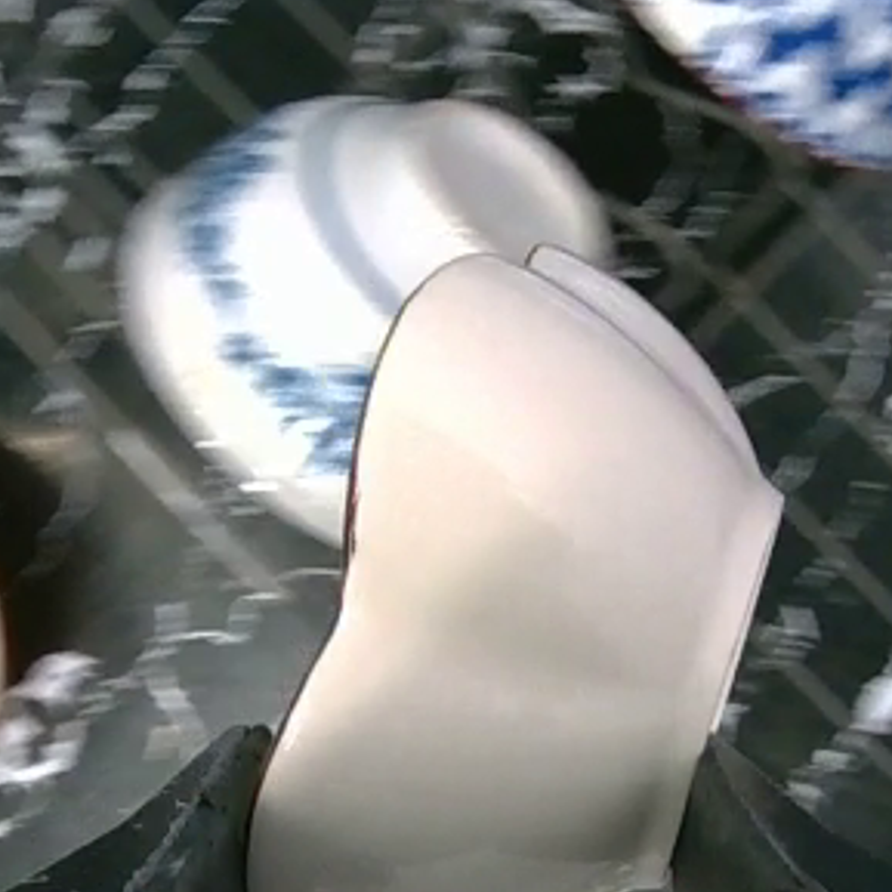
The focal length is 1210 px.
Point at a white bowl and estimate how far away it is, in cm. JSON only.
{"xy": [492, 739], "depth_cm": 12.3}
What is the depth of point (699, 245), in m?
0.34
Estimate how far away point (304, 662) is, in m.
0.35
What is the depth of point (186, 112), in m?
0.34
